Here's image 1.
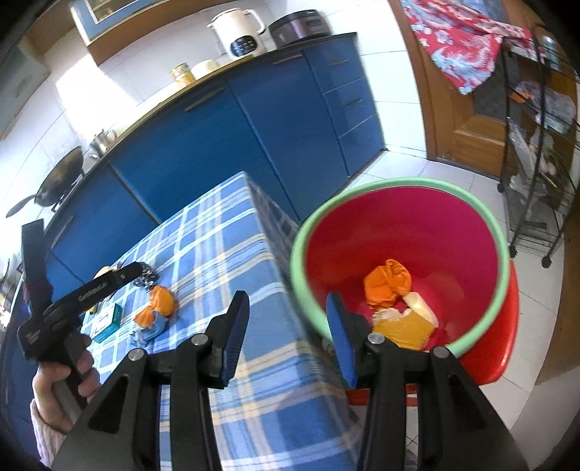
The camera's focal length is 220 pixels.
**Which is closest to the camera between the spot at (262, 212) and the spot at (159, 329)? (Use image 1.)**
The spot at (159, 329), I think.

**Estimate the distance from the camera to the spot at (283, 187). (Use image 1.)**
Roughly 92.9 cm.

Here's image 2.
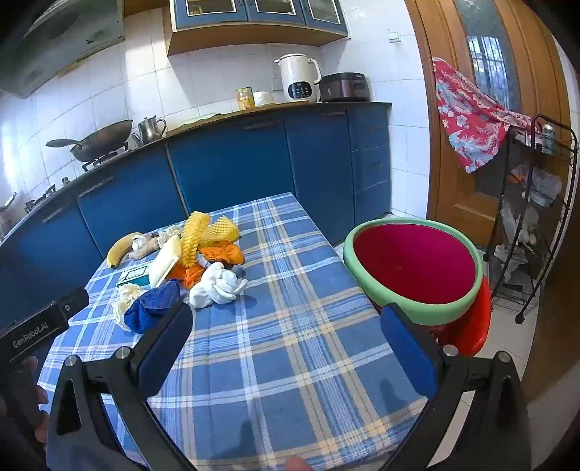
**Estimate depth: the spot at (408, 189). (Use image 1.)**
Approximately 27.8 cm.

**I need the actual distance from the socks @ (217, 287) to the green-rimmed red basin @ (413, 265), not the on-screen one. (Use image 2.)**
41.2 cm or so.

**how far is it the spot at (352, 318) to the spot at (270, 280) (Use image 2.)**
About 12.4 cm.

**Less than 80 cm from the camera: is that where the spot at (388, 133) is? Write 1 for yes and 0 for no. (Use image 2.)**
0

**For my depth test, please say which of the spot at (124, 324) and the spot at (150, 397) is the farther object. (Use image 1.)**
Looks like the spot at (124, 324).

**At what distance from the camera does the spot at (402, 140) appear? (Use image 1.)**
The spot at (402, 140) sits about 112.3 cm away.

